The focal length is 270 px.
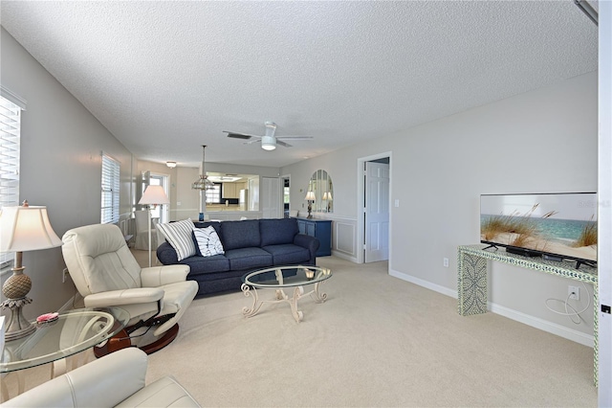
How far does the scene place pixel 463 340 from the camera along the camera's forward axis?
7.72 feet

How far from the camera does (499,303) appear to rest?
2953mm

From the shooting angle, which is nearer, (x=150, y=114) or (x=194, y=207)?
(x=150, y=114)

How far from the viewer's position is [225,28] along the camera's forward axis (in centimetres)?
178

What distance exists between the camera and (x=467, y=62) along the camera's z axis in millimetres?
2191

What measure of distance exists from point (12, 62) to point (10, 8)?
1.57 feet

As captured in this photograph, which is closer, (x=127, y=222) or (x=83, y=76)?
(x=83, y=76)

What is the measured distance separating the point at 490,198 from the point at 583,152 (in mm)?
825

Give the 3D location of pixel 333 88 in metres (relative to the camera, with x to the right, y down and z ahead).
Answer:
(0.28, -1.17, 2.70)

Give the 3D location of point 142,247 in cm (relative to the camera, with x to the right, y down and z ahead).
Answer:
(-395, 105, 639)

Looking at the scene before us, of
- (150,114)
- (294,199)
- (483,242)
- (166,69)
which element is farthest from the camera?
(294,199)

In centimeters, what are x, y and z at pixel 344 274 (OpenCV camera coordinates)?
(65, 118, 445)

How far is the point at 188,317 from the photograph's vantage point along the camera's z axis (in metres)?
2.80

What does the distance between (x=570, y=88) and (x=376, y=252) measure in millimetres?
3755

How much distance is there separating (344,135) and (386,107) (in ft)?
4.60

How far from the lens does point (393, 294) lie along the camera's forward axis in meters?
3.52

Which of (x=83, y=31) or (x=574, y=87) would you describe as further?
(x=574, y=87)

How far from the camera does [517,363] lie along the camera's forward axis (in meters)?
2.04

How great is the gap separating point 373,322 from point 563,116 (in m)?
2.68

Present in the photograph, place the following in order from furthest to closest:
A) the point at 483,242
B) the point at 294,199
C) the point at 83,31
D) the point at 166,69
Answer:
the point at 294,199 > the point at 483,242 > the point at 166,69 > the point at 83,31

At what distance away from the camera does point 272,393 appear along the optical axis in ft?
5.57

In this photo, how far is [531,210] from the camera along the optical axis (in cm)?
257

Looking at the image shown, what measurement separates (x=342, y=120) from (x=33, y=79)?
3173 mm
